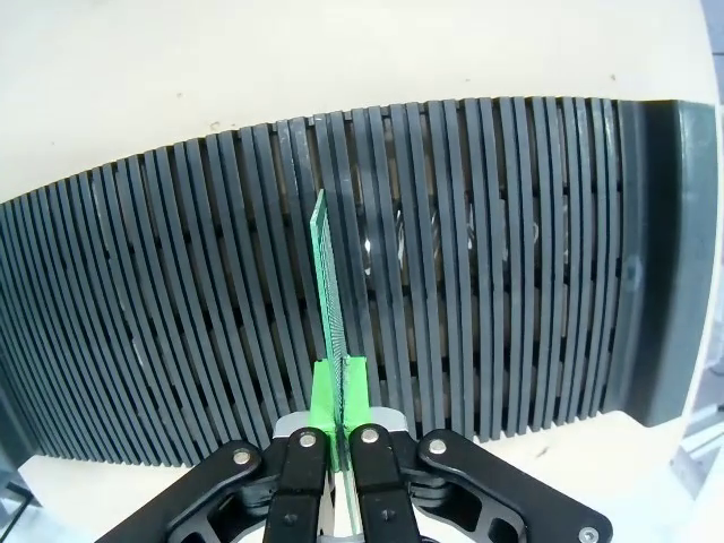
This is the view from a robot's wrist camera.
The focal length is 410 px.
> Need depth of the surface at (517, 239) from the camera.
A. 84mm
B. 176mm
B
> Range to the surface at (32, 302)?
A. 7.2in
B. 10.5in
A
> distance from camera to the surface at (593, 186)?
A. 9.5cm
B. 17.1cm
B
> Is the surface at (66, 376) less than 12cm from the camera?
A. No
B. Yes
A
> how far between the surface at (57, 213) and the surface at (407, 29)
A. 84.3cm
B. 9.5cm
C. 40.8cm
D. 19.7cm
D
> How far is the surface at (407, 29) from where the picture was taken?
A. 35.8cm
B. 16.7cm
B
